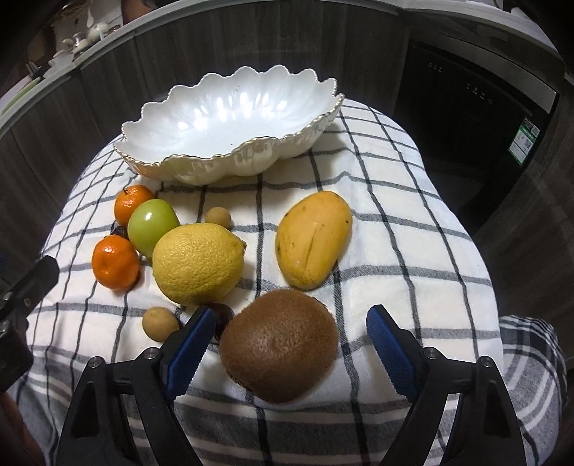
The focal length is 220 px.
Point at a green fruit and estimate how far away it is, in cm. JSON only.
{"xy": [154, 217], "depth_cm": 14.7}
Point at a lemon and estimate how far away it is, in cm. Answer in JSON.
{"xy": [198, 259], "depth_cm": 12.2}
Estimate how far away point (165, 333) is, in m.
0.123
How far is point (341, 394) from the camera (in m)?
0.114
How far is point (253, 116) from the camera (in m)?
0.298
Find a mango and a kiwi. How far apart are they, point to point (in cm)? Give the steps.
Mango: at (314, 233), depth: about 14.6 cm
Kiwi: at (278, 348), depth: about 9.1 cm
Offset across the image: about 5.8 cm
Depth offset = 14.6 - 9.1 = 5.5 cm
Straight-line distance = sqrt(offset across the image^2 + depth offset^2) = sqrt(5.8^2 + 5.5^2) = 8.0 cm
